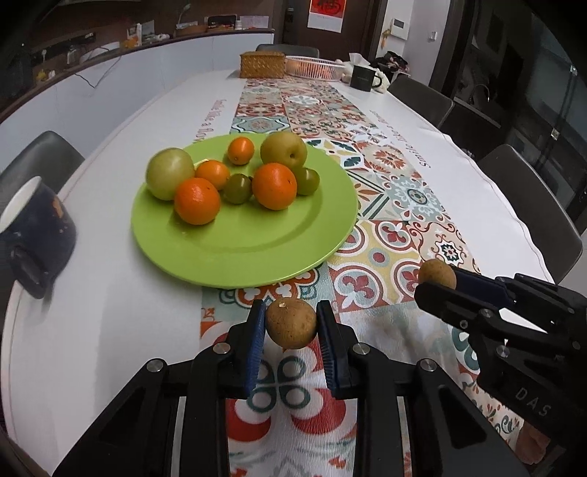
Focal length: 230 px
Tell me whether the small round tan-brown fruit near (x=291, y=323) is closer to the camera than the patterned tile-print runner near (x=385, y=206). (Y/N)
Y

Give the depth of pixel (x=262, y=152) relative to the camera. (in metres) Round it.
roughly 0.22 m

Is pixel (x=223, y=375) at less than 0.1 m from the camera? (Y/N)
Y

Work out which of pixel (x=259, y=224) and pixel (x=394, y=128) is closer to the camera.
pixel (x=259, y=224)

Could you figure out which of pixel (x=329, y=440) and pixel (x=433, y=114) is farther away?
pixel (x=433, y=114)

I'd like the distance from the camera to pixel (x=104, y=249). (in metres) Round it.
roughly 0.17 m

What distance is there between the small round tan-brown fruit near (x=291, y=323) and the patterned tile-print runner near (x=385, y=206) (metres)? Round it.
roughly 0.19 m

